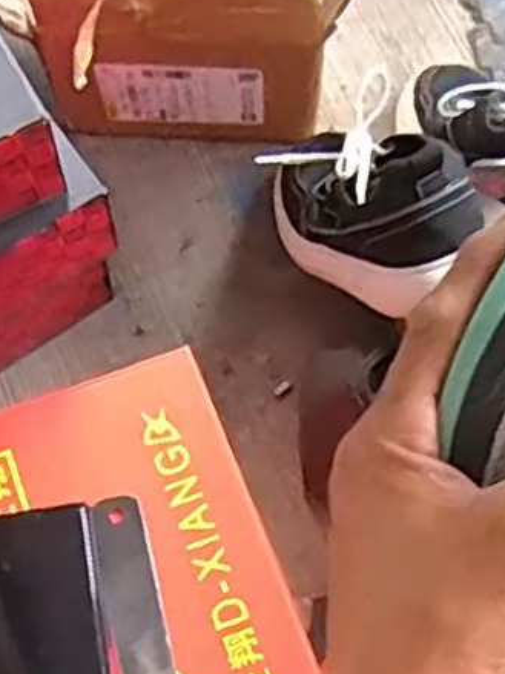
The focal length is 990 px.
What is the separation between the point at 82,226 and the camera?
0.675 metres

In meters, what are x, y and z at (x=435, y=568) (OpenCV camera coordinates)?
(0.052, 0.065, 0.276)

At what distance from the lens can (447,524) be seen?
0.924ft

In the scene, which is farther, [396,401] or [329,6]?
[329,6]

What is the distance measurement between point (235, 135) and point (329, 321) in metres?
0.180

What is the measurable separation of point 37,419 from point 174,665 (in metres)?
0.177

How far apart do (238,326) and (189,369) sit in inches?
6.24

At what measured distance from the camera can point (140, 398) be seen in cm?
64.2

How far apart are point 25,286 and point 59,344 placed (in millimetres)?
105

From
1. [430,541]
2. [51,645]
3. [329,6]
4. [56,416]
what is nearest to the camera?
[430,541]

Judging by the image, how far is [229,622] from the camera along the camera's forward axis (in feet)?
1.939

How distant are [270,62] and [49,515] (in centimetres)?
37.3

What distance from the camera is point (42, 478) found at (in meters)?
0.617

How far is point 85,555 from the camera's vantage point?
23.44 inches

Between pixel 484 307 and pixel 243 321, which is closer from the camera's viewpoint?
pixel 484 307

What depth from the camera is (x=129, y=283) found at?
0.816 meters

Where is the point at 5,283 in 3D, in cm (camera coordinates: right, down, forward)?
(-16.6, -3.5, 66.7)

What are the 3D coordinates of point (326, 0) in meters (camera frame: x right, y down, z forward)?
(0.051, -0.230, 0.704)

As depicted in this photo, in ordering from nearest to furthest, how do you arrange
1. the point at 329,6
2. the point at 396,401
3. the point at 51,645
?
the point at 396,401 < the point at 51,645 < the point at 329,6

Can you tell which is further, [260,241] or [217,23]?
[260,241]

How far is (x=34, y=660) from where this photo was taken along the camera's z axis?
22.45 inches

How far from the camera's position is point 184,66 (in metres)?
0.764

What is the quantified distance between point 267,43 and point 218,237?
0.551ft
